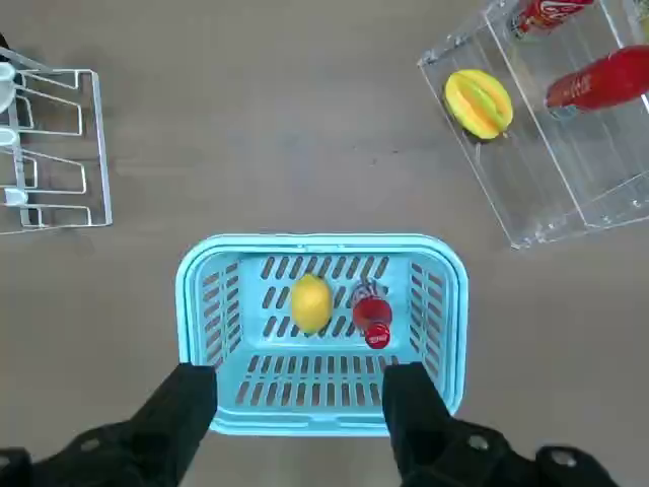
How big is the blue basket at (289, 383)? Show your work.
Real span: about 31.9 cm
Edges: (178, 335), (465, 335)
Apparent span = 465 - 178 = 287 px
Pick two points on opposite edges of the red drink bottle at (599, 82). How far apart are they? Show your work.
Real span: about 4.9 cm
Edges: (592, 63), (609, 106)
Apparent span = sqrt((609 - 592)^2 + (106 - 63)^2) = 46 px
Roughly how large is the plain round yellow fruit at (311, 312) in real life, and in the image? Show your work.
Real span: about 8.4 cm
Edges: (311, 275), (311, 333)
Apparent span = 333 - 275 = 58 px
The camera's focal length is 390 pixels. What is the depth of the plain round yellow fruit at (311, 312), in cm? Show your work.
Depth = focal length * real span / apparent span = 390 * 8.4 / 58 = 56.5 cm
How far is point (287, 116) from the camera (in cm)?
57.7
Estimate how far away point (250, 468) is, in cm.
65.6
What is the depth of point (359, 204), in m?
0.593
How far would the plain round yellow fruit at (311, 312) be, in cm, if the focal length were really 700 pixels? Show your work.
Depth = focal length * real span / apparent span = 700 * 8.4 / 58 = 101.4 cm
